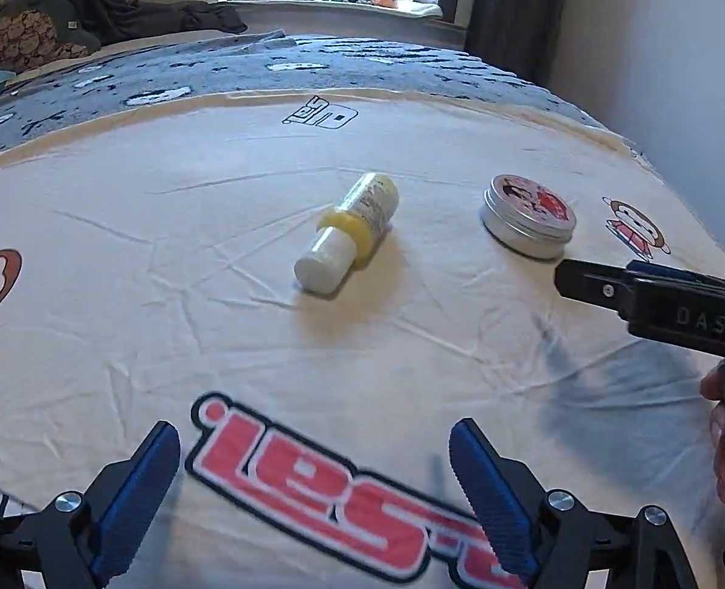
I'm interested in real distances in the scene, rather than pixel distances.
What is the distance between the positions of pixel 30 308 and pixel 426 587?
0.763ft

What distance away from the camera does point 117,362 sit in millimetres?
135

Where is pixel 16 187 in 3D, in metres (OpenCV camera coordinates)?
(-0.328, -0.115, 0.235)

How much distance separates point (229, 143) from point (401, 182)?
0.498ft

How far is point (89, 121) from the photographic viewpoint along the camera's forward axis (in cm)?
31.8

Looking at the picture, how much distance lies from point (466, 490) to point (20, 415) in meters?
0.181

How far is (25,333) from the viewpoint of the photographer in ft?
0.448

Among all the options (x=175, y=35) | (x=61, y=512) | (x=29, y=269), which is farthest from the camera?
(x=175, y=35)

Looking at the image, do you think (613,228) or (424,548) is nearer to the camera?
(424,548)

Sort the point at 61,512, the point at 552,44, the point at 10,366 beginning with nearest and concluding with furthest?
the point at 61,512 < the point at 10,366 < the point at 552,44

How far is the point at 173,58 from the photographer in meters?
0.599

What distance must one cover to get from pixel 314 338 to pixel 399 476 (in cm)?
7.0

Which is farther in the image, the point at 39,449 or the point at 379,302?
the point at 379,302

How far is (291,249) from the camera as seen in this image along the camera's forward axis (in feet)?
0.659

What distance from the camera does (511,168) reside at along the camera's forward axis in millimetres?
339

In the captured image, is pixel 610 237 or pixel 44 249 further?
pixel 610 237

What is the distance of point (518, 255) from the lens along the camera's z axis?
231 millimetres

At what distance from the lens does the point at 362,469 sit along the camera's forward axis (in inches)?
4.81

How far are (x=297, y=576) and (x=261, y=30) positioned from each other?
1624 millimetres

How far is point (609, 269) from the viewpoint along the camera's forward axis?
142 mm

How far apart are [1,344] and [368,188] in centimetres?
22.2

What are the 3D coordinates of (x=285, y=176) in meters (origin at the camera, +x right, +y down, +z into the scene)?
(-0.054, -0.086, 0.259)

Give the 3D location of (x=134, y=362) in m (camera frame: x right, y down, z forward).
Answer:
(-0.097, 0.028, 0.137)
